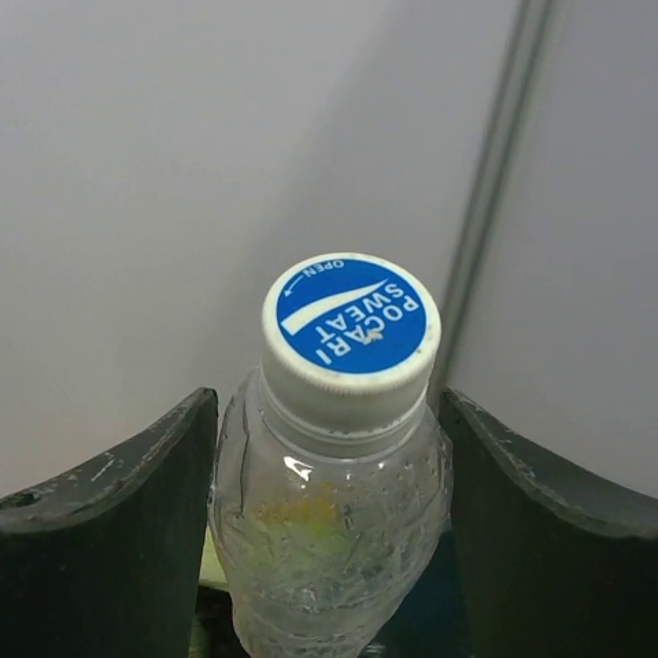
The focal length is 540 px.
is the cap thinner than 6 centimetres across Yes.
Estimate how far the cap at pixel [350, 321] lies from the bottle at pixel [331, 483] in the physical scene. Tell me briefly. I get 3 centimetres.
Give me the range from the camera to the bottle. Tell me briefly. I'd estimate 11 centimetres.
